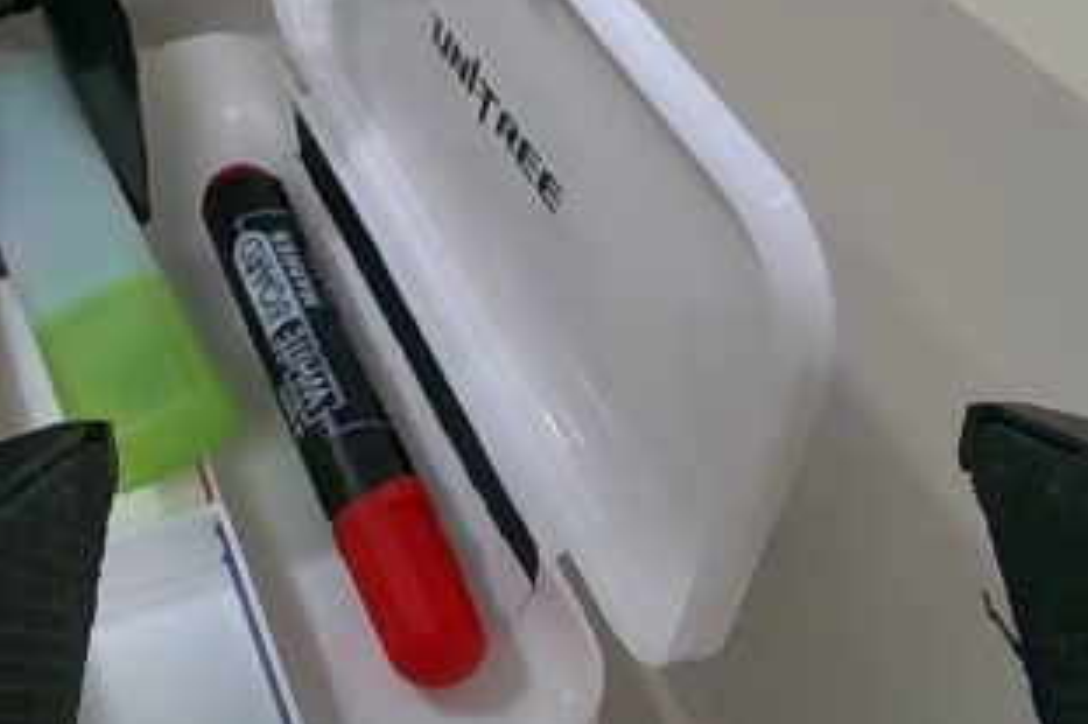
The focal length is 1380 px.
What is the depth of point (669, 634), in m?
0.18
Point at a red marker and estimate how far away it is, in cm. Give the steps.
Location: (379, 508)
Endpoints: (298, 445), (381, 409)
Span in the image = √((381 − 298)² + (445 − 409)²) = 90 px
Physical span ≈ 1.6 cm
Distance from the camera = focal length × physical span ÷ span in the image = 1380 × 1.6 ÷ 90 = 24.5 cm
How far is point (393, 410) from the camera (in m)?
0.26
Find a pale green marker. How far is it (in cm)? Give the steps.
Location: (120, 351)
Endpoints: (23, 301), (141, 240)
Span in the image = √((141 − 23)² + (301 − 240)²) = 133 px
Physical span ≈ 2.4 cm
Distance from the camera = focal length × physical span ÷ span in the image = 1380 × 2.4 ÷ 133 = 24.9 cm
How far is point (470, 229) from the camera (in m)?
0.24
